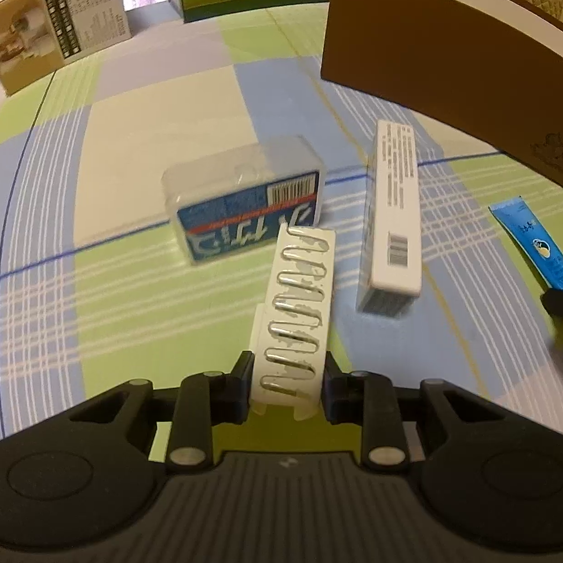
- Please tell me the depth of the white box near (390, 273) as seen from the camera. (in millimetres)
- Close to 160 mm.
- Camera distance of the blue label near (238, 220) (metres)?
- Close to 0.176 m.
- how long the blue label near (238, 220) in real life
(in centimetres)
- Probably 7.4 cm.
